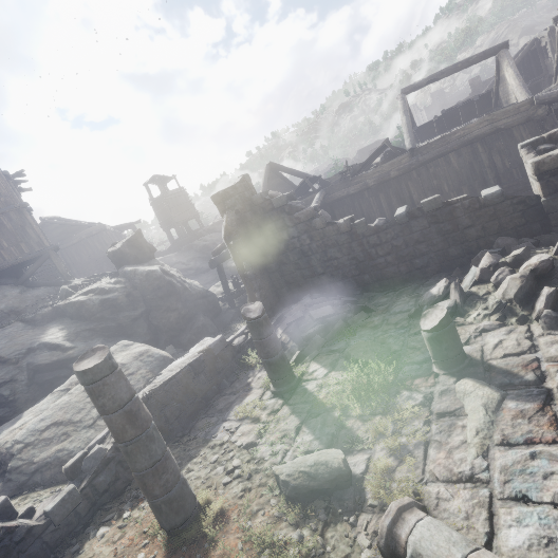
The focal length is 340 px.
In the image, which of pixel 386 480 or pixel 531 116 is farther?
pixel 531 116

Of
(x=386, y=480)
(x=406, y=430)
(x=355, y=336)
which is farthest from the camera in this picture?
(x=355, y=336)

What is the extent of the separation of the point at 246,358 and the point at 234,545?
5724 millimetres

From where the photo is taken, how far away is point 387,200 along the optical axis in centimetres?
1655

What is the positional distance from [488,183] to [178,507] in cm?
1601

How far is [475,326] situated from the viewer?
23.9 feet

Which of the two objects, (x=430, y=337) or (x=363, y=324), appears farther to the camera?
(x=363, y=324)

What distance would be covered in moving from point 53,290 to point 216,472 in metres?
18.1

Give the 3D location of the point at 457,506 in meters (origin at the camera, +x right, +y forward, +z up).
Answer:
(2.13, 4.05, -2.71)

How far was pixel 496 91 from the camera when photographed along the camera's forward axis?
1855 cm

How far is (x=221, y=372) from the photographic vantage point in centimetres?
1012

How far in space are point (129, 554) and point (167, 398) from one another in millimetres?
3470

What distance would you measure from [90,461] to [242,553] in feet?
13.5

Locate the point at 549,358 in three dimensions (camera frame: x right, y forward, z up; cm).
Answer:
(440, 551, -129)

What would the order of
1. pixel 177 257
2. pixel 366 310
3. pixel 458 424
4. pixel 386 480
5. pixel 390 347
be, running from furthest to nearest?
pixel 177 257 > pixel 366 310 > pixel 390 347 > pixel 458 424 > pixel 386 480

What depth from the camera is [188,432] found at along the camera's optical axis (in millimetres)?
8370

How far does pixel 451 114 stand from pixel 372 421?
2104cm

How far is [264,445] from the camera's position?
6.66m

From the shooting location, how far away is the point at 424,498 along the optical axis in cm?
433

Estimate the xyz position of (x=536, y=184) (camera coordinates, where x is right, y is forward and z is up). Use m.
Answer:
(6.86, 8.95, 2.53)

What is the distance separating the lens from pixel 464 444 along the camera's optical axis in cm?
477

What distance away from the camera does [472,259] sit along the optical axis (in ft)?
31.5
